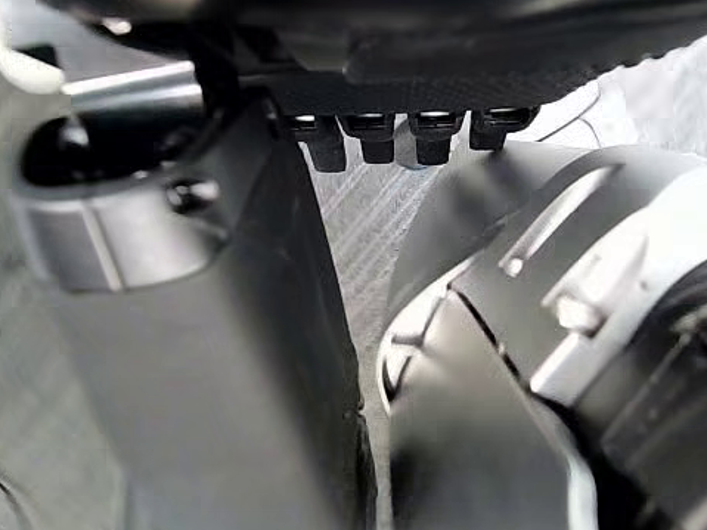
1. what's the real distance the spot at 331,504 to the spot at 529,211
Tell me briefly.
2.9 inches
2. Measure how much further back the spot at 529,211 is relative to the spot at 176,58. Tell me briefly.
It's 2.1 inches deeper.
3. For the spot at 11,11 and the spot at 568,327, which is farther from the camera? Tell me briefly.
The spot at 568,327 sits farther back.
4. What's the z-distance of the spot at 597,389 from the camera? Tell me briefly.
Around 2.8 inches.
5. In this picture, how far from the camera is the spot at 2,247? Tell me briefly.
25.5 inches.
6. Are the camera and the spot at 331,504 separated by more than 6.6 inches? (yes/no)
no
